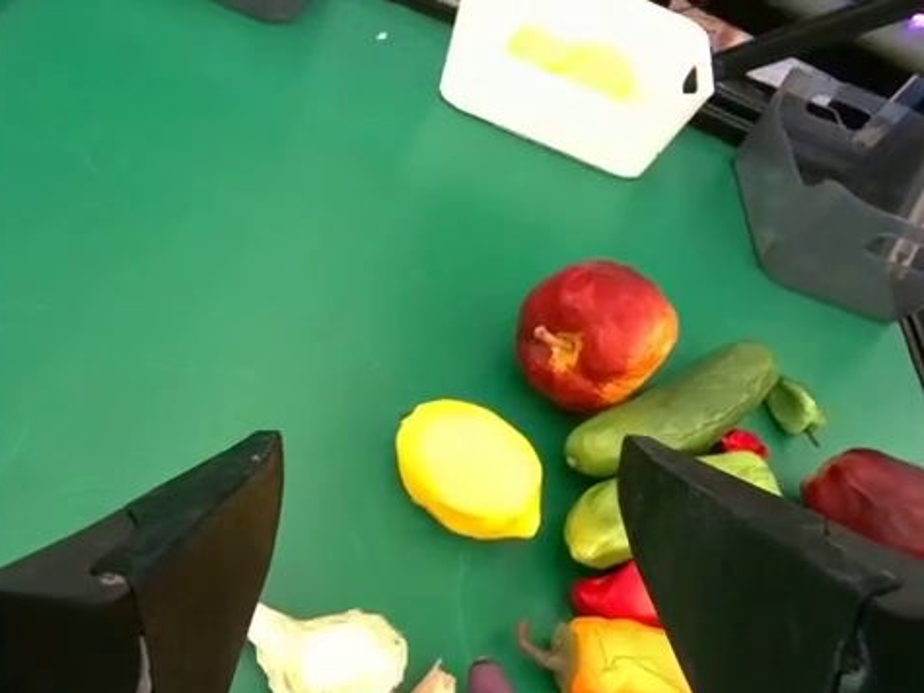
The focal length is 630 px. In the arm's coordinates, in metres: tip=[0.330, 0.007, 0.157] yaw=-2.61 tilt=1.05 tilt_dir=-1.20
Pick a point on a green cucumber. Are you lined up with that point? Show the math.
Green cucumber: pixel (672, 411)
Spot straight below the gripper: (310, 658)
Offset right in the picture ≈ 0.167 m
Offset up in the picture ≈ 0.119 m
Picture right, in the arm's axes = (cos(yaw), sin(yaw)) = (cos(-2.61), sin(-2.61)) = (-0.862, -0.507)
Picture up, in the arm's axes = (-sin(yaw), cos(yaw)) = (0.507, -0.862)
Move = offset right * picture right + offset up * picture up = 0.167 * (-0.862, -0.507) + 0.119 * (0.507, -0.862) = (-0.084, -0.187) m
Goal = tip + move = (0.330, 0.007) + (-0.084, -0.187) = (0.246, -0.180) m
Distance to move = sqrt((-0.084)^2 + (-0.187)^2) = 0.205 m
Lined up (within 0.02 m)? 0.205 >= 0.02, so no
